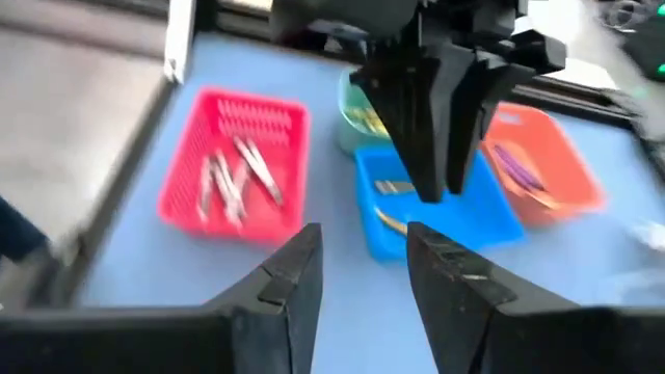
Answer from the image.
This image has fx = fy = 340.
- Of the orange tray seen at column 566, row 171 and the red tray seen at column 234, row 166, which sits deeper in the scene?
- The orange tray.
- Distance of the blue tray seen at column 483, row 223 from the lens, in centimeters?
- 36.8cm.
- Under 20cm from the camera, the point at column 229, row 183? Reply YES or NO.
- NO.
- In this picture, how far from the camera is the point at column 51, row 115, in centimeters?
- 126.3cm.
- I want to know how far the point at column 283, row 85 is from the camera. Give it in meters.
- 0.457m.
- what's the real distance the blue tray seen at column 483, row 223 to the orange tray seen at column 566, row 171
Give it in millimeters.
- 152mm.
